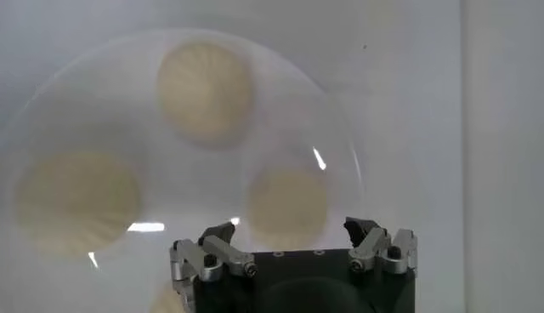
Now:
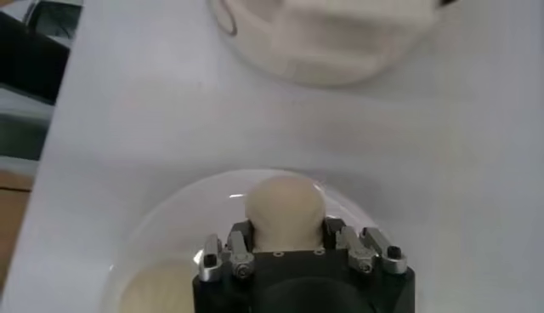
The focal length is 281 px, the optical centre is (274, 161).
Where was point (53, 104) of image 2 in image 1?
out of view
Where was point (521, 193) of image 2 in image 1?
[445, 65]
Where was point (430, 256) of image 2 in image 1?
[374, 127]
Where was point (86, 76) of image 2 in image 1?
out of view
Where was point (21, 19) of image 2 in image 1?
out of view
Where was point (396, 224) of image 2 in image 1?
[342, 98]
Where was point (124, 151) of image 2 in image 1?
out of view
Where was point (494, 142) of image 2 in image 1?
[423, 16]
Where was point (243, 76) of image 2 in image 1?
out of view
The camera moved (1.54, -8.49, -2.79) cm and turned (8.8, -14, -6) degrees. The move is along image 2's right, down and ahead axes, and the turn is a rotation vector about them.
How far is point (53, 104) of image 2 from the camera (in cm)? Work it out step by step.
In image 1: out of view, so can't triangulate
Depth ≈ 77.4 cm
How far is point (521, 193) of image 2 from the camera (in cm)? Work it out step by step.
In image 1: (445, 65)
Lens distortion: small
With the camera's turn undone = (445, 65) rotated by (-8.8, 14, 6) degrees = (557, 121)
Disparity in y = 121 - 193 = -72 px
Pixels from centre = 121 - 161 = -40 px
Depth = (focal length × move down - pixels from centre × move ahead) / disparity = (281 × (-8.49) - (-40) × (-2.79)) / (-72) = (-2385.69 - 111.6) / (-72) = -2497.29 / (-72) = 34.7 cm
